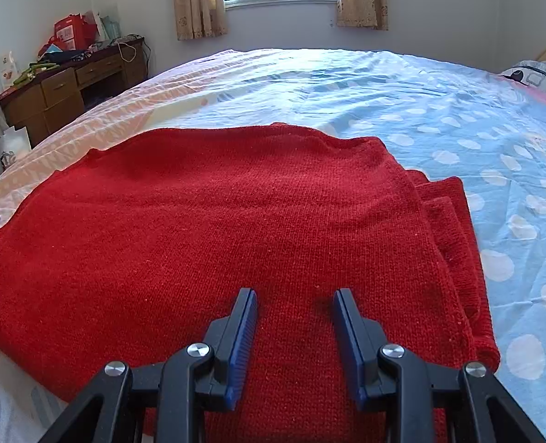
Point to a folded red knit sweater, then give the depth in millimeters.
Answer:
[221,219], 174 millimeters

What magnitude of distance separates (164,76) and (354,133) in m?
0.778

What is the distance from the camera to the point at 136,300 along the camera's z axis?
131mm

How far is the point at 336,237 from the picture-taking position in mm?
151

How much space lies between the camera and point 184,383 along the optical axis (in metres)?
0.065

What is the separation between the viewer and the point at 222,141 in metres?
0.264

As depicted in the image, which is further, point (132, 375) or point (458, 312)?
point (458, 312)

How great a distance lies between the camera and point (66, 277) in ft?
0.468

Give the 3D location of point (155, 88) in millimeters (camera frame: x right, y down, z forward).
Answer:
(-283, -314, 580)

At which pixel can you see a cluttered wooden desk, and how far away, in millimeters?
(73, 90), 1267 millimeters

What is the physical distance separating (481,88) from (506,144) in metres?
0.463

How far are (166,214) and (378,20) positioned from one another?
195.5cm

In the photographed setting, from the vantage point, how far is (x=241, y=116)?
1.191 ft

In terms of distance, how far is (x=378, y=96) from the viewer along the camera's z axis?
1.362 ft

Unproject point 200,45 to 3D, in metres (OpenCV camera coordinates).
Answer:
(-0.578, -1.336, 1.820)

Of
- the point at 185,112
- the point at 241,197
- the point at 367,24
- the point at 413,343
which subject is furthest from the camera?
the point at 367,24

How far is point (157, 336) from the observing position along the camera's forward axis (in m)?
0.116

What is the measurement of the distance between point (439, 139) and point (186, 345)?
32.6 cm

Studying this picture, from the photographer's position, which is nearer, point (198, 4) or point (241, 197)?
point (241, 197)
